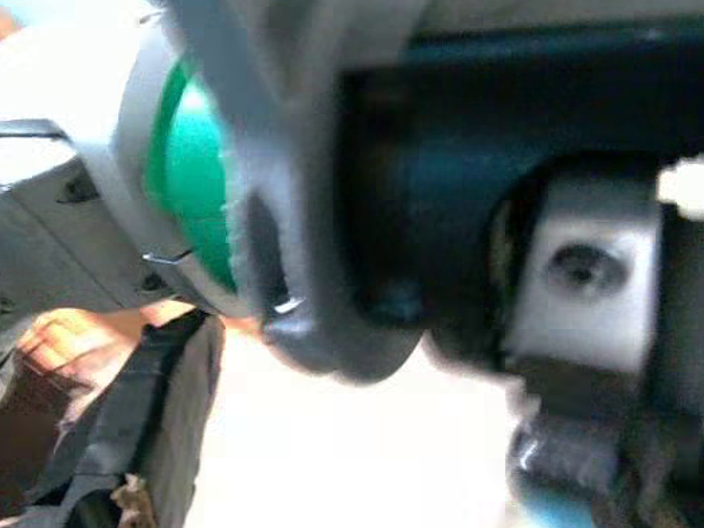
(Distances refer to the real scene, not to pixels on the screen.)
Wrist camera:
line length the spot at pixel column 132, row 241 to the spot at pixel column 566, row 415 ... 77 mm
line length the spot at pixel column 112, row 219 to the spot at pixel column 4, row 319 ... 52 mm
line length the spot at pixel column 564, row 319 to the spot at pixel column 298, row 341 ... 35 mm
lens-to-spot at pixel column 132, row 241 distance ... 99 mm
depth at the spot at pixel column 112, row 219 ... 102 mm
